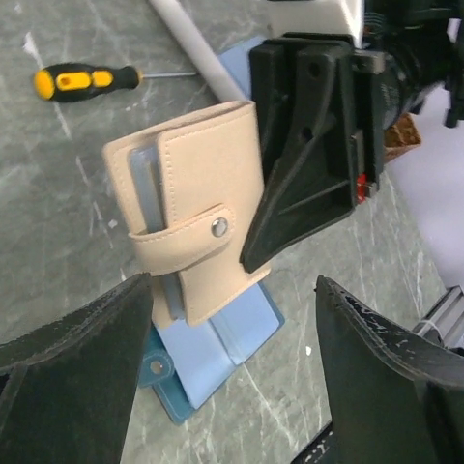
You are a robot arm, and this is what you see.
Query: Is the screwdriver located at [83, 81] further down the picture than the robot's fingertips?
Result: No
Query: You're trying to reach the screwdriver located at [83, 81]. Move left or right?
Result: Left
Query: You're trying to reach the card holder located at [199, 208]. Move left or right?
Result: Left
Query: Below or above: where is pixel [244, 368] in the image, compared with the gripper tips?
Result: Below
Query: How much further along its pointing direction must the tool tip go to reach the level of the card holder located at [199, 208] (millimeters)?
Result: About 54 millimeters
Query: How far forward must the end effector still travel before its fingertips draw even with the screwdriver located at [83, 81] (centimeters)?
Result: About 22.4 centimeters
